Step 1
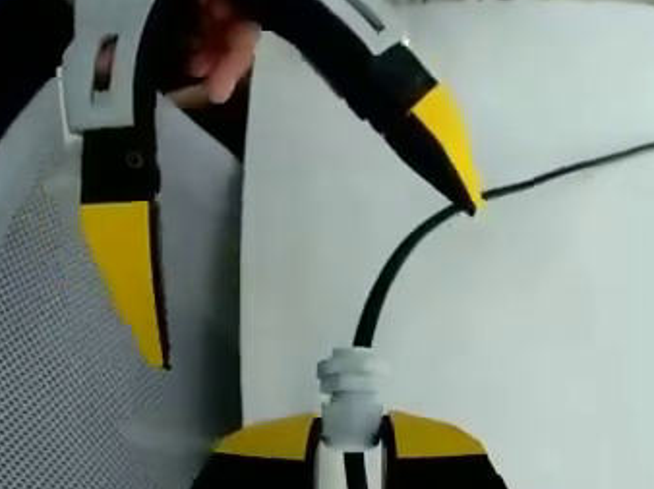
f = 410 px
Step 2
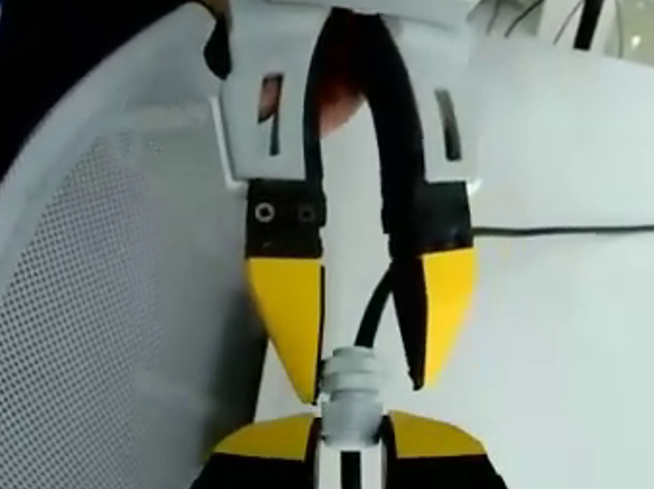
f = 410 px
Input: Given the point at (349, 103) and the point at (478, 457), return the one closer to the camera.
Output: The point at (478, 457).
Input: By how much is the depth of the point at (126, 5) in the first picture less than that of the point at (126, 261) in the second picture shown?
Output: 134 mm.
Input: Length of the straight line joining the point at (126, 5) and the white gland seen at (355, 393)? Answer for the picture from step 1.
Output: 141 mm.
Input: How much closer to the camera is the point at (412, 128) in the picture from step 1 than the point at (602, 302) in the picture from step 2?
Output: 124 mm.
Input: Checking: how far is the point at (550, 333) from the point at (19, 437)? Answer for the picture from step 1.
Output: 319 mm.
